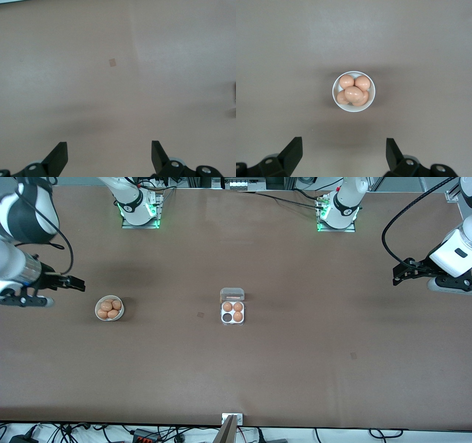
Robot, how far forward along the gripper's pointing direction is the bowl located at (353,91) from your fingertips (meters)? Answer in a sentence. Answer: Along where the gripper points, the separation between its tips and the bowl located at (353,91) is 0.208 m.
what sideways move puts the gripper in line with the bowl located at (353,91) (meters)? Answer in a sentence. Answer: In the left-right direction, the bowl located at (353,91) is displaced from the claw by 0.008 m to the right.
